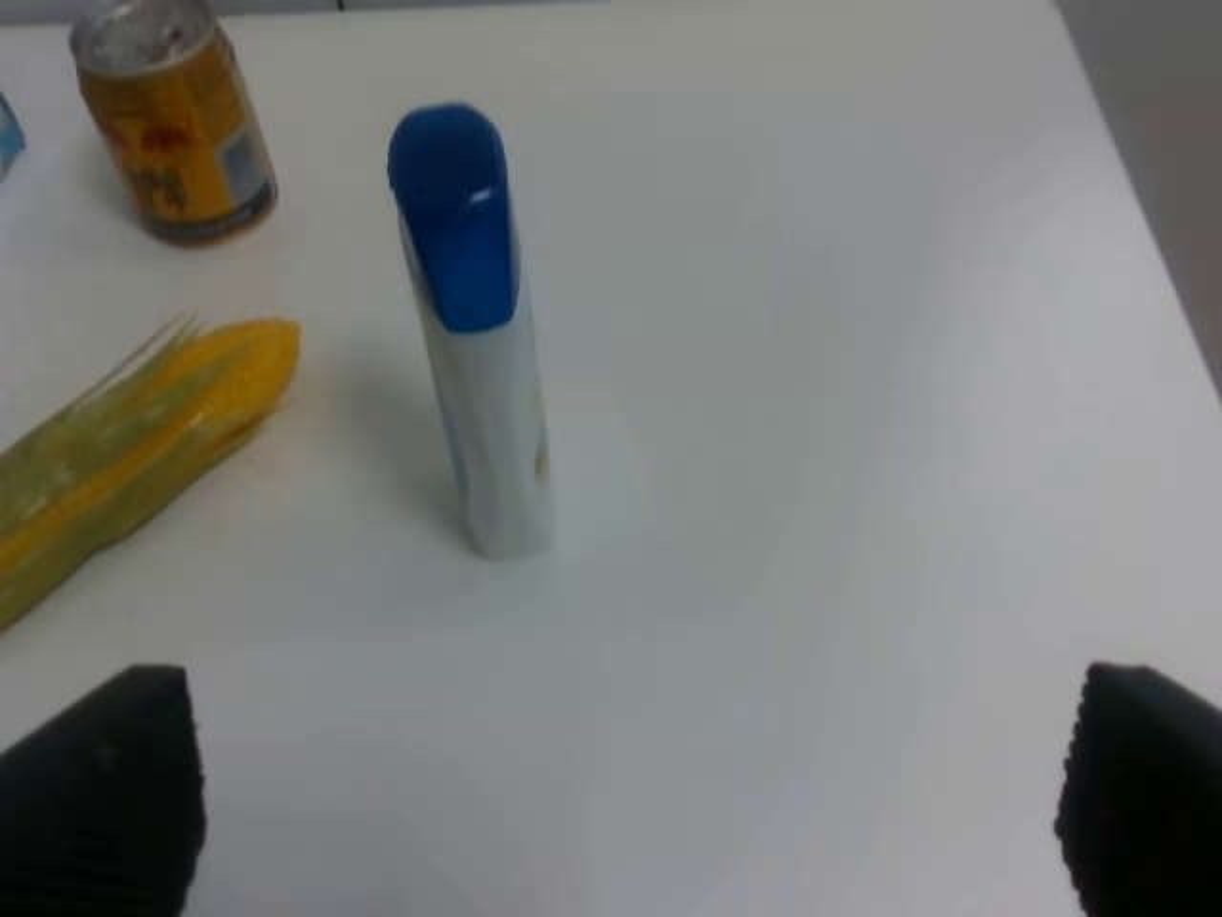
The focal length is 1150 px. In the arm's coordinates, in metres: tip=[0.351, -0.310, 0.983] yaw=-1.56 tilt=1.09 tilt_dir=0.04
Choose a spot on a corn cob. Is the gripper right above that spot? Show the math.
Corn cob: pixel (111, 459)
Going straight down, the gripper lands: below the image
Gap right in the image ≈ -0.196 m
Gap up in the image ≈ 0.219 m
Image right, in the arm's axes = (cos(yaw), sin(yaw)) = (cos(-1.56), sin(-1.56)) = (0.011, -1.000)
Image up, in the arm's axes = (-sin(yaw), cos(yaw)) = (1.000, 0.011)
Move = gap right × image right + gap up × image up = -0.196 × (0.011, -1.000) + 0.219 × (1.000, 0.011) = (0.217, 0.198) m
New position = tip + move = (0.351, -0.310) + (0.217, 0.198) = (0.568, -0.112) m
Length of the move = √(0.217² + 0.198²) = 0.294 m
Lined up (within 0.02 m)? 0.294 ≥ 0.02, so no
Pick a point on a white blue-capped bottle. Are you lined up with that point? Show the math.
White blue-capped bottle: pixel (447, 153)
Going straight down, the gripper lands: below the image
Gap right in the image ≈ -0.052 m
Gap up in the image ≈ 0.214 m
Image right, in the arm's axes = (cos(yaw), sin(yaw)) = (cos(-1.56), sin(-1.56)) = (0.011, -1.000)
Image up, in the arm's axes = (-sin(yaw), cos(yaw)) = (1.000, 0.011)
Move = gap right × image right + gap up × image up = -0.052 × (0.011, -1.000) + 0.214 × (1.000, 0.011) = (0.213, 0.054) m
New position = tip + move = (0.351, -0.310) + (0.213, 0.054) = (0.564, -0.256) m
Length of the move = √(0.213² + 0.054²) = 0.220 m
Lined up (within 0.02 m)? 0.220 ≥ 0.02, so no
